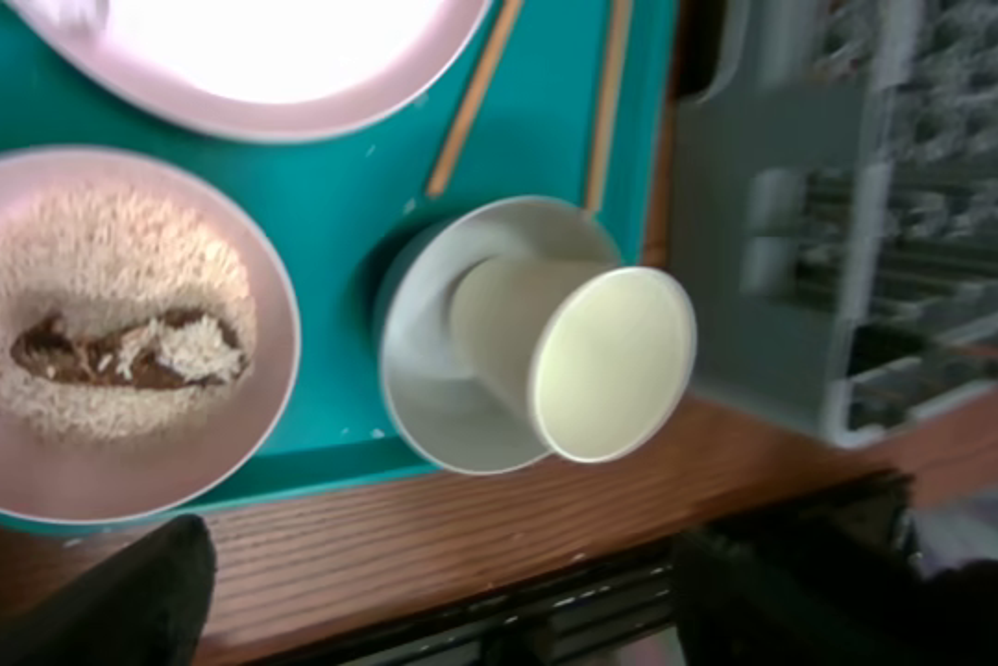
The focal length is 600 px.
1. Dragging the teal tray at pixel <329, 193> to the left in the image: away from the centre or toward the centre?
away from the centre
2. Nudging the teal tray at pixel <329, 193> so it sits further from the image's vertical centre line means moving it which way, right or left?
left
